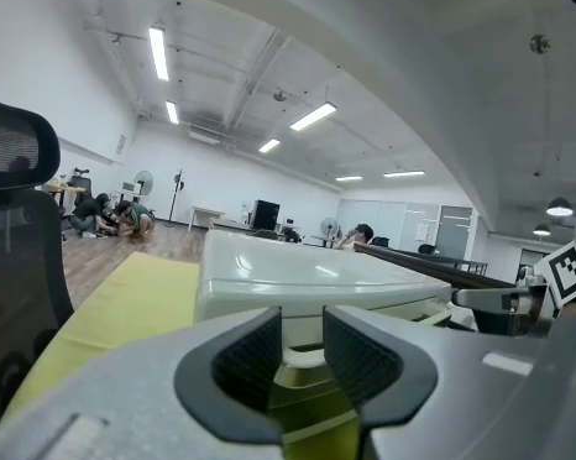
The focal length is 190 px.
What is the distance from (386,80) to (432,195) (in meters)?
4.721

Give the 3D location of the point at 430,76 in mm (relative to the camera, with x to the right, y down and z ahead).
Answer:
(1098, -1196, 925)

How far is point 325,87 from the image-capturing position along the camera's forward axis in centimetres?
280.9

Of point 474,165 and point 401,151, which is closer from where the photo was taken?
point 474,165

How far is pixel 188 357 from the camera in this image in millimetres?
60

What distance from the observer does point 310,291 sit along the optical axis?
0.535ft

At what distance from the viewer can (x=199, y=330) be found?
3.14 inches

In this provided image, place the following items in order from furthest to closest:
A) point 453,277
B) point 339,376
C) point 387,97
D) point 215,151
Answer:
1. point 215,151
2. point 387,97
3. point 453,277
4. point 339,376

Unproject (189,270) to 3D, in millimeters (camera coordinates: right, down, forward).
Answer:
(-435, 181, 779)

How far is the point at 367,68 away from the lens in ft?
3.032

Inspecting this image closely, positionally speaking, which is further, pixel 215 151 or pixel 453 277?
pixel 215 151

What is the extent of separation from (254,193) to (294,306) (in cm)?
581.6

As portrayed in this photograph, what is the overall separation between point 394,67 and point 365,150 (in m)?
4.091

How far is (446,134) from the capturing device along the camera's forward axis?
54.40 inches

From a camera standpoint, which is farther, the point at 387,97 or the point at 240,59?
the point at 240,59

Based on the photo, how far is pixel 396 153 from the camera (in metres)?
4.220

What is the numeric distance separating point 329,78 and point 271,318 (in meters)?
3.694

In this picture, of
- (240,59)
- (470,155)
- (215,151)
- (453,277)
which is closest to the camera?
(453,277)

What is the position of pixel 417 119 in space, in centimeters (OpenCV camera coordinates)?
(115.2, -99.0, 127.4)

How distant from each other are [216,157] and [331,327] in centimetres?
611.2

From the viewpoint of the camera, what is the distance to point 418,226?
4486 millimetres

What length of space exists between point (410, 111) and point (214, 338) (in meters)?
1.887

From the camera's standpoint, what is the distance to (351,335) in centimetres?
8.5
